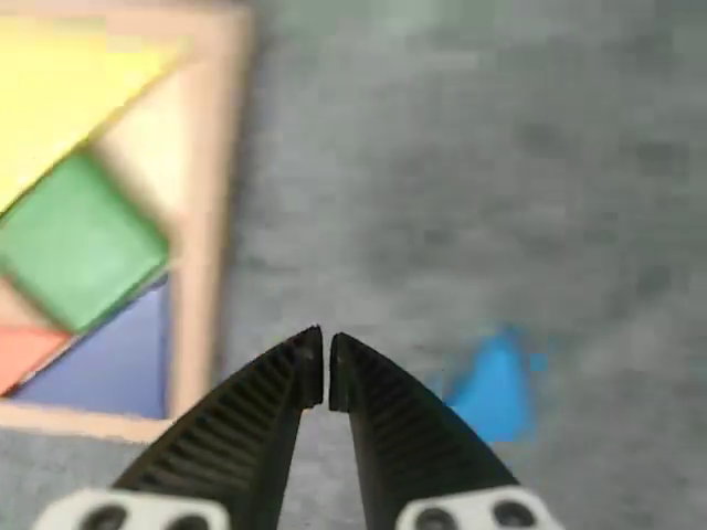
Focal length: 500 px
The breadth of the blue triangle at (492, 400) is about 0.9 in.
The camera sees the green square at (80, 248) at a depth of 5.4 in.
